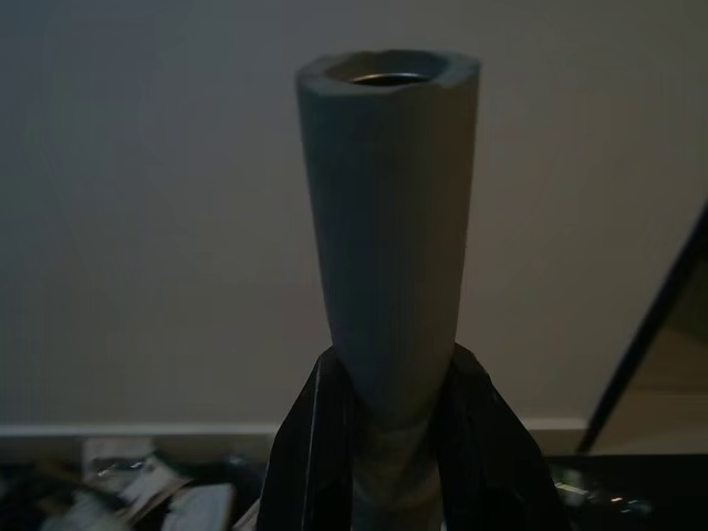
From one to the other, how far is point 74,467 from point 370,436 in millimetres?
823

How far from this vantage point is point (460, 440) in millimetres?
70

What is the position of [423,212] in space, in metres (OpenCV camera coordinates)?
(0.010, -0.006, 0.060)

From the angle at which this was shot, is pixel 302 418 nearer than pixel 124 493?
Yes

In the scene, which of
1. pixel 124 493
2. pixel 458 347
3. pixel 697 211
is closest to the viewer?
pixel 458 347

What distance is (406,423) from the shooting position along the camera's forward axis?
0.08 m

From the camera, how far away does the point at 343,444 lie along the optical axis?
2.61 inches

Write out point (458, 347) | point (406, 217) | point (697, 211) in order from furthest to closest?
point (697, 211) > point (458, 347) > point (406, 217)

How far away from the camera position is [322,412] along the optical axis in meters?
0.07

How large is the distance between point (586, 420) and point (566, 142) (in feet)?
1.58

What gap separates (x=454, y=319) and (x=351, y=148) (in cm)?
3.6

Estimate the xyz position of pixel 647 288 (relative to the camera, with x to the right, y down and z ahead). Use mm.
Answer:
(367, 34, 552)

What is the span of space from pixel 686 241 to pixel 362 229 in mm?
596

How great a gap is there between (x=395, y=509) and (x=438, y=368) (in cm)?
3.5

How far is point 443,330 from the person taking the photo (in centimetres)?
7.4

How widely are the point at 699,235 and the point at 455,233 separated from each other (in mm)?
588

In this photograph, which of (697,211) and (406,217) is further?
(697,211)

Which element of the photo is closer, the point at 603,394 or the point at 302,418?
the point at 302,418

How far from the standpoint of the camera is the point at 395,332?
0.07 metres

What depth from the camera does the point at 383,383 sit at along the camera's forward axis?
7.5 cm

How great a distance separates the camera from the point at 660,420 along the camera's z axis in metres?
0.76

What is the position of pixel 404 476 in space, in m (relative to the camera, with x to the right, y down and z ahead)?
(0.010, 0.042, 0.087)

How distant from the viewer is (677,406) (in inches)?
30.69
